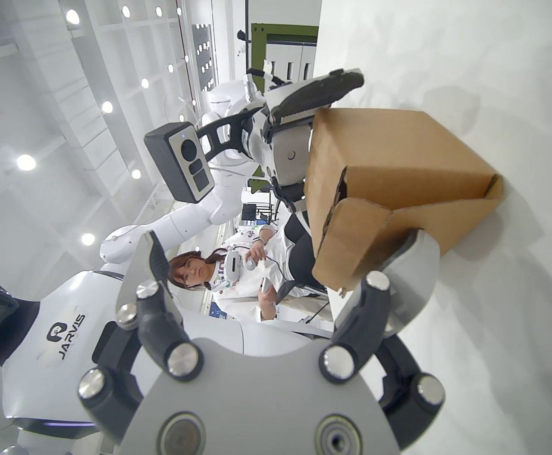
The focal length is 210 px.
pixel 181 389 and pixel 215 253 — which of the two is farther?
pixel 215 253

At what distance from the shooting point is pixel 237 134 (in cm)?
23.4

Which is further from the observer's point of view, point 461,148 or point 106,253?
point 106,253

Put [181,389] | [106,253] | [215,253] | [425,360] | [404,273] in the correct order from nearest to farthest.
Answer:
[181,389] < [404,273] < [425,360] < [106,253] < [215,253]

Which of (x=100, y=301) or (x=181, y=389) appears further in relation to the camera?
(x=100, y=301)

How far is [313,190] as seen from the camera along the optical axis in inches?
6.02

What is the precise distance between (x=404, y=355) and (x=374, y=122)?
0.418ft

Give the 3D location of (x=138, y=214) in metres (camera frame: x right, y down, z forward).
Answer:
(-3.192, 0.034, 4.663)

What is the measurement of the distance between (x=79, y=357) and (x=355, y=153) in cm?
48.4

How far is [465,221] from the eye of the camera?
0.332 ft

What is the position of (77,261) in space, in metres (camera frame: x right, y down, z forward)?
(-3.724, 0.920, 3.587)

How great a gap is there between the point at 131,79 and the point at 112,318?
5650 millimetres

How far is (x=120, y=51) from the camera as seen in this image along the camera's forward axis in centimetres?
384.9

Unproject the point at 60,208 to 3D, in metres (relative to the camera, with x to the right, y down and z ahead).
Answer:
(-3.908, -0.072, 3.443)

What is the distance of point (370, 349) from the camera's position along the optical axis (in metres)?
0.061

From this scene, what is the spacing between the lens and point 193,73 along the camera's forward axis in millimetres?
5489

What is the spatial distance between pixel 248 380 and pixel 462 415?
0.151 m

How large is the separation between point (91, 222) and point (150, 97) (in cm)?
308.4

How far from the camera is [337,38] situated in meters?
0.310

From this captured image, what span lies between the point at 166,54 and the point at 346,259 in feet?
22.013

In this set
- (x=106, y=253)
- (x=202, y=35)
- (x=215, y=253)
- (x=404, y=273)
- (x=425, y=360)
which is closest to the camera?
(x=404, y=273)

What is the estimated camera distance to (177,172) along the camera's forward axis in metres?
0.179

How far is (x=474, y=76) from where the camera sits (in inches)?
4.14
